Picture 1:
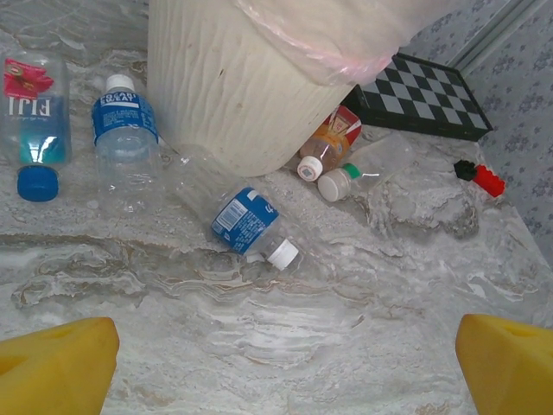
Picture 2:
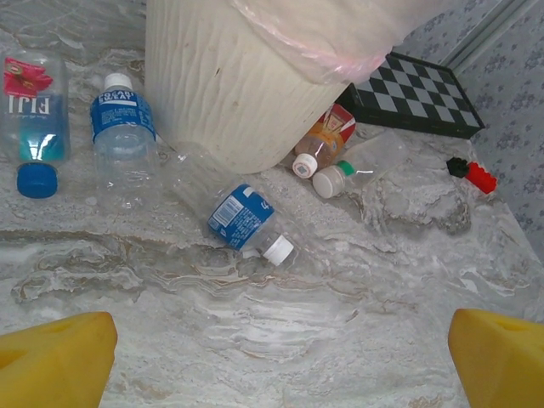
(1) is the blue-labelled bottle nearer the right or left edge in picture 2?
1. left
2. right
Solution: 1
